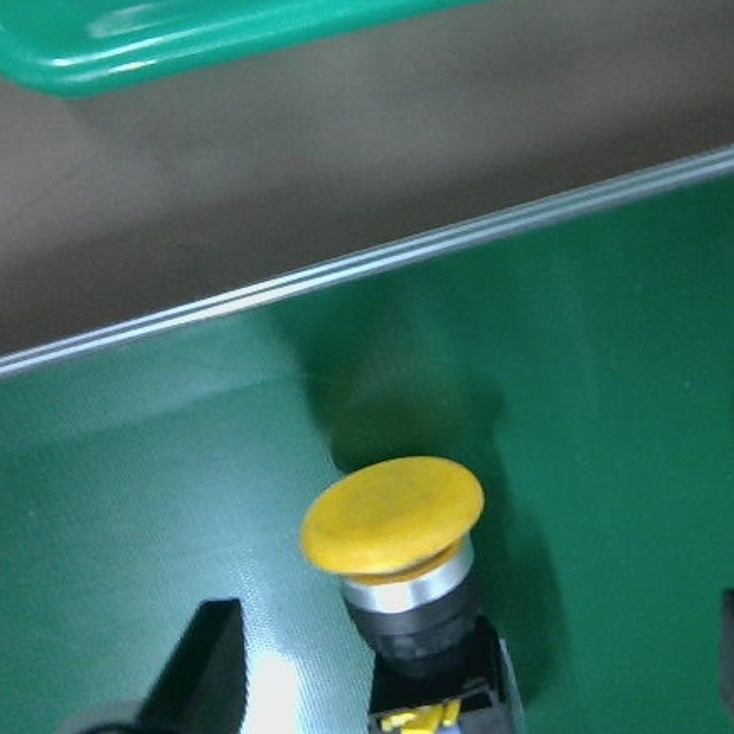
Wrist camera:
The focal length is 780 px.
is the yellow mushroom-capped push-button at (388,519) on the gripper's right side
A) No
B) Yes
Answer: A)
